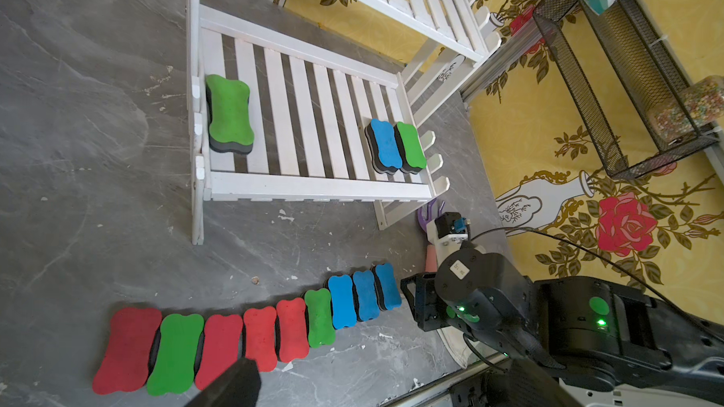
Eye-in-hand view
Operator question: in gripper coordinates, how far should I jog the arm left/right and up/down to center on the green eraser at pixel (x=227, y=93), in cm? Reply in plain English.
The alignment correction needed for the green eraser at pixel (x=227, y=93) in the end effector's frame is 14.7 cm left and 7.7 cm up.
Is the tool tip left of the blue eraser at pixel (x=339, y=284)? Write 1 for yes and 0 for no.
0
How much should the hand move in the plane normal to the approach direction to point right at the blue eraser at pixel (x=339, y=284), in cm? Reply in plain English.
Aligning the claw with the blue eraser at pixel (x=339, y=284) in the gripper frame takes 6.0 cm left and 17.0 cm down.
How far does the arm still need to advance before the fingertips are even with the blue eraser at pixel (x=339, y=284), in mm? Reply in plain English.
Depth-wise, along the approach, the blue eraser at pixel (x=339, y=284) lies in front of the fingers by 257 mm.
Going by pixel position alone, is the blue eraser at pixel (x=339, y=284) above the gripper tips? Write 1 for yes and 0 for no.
1.
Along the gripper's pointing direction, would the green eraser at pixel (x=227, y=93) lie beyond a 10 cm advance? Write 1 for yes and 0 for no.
1
